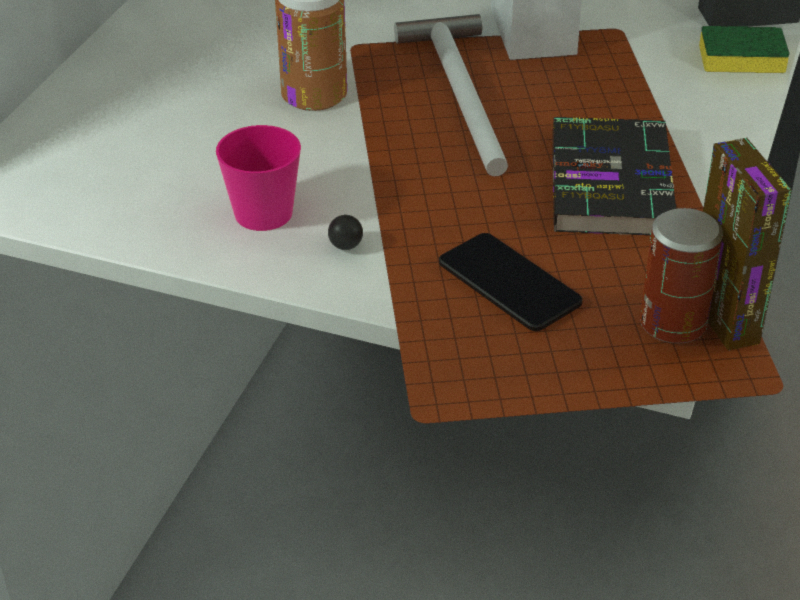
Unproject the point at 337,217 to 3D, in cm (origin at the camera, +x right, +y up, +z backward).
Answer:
(-6.6, 8.7, -153.9)

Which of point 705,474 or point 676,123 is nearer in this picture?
point 676,123

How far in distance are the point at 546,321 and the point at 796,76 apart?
3.920 ft

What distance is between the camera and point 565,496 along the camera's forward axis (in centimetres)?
250.9

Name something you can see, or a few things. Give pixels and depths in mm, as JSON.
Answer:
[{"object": "ball", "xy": [345, 232], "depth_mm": 1528}, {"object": "can", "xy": [680, 275], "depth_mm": 1377}]

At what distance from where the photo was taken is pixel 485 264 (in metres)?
1.520

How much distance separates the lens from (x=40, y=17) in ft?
5.819

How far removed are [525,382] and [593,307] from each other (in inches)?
5.24

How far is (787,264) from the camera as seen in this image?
2988 mm

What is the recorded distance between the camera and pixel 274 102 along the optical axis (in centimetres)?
177.4

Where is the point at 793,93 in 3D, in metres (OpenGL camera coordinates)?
(0.664, 0.348, -2.474)

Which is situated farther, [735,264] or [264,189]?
[264,189]

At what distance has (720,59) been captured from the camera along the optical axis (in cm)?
180.9

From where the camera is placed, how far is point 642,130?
168.1cm

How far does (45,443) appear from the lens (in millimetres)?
2024

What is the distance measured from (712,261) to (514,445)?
1.264 metres

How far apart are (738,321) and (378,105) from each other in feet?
1.851

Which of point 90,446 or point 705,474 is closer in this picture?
point 90,446
